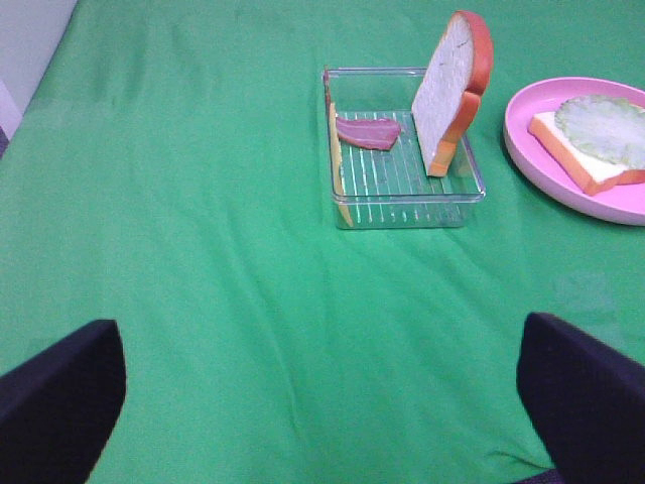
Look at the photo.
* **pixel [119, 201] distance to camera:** 18.5 in
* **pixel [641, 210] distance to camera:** 18.8 in
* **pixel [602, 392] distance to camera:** 3.6 in
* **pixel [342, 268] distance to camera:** 16.9 in
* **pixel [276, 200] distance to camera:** 18.8 in
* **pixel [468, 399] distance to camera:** 14.2 in
